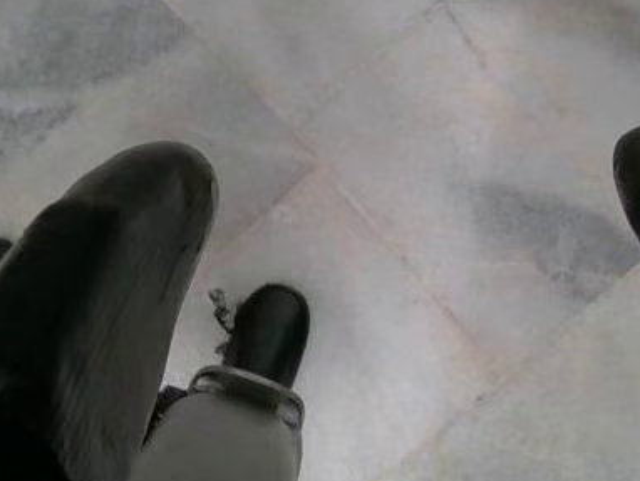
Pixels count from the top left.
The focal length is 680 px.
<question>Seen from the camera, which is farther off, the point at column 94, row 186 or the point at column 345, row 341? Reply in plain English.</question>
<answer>That would be the point at column 345, row 341.</answer>
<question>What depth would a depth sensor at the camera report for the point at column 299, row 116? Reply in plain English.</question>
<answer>It's roughly 25.8 inches from the lens.</answer>
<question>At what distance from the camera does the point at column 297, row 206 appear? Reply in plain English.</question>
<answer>Looks like 26.0 inches.</answer>
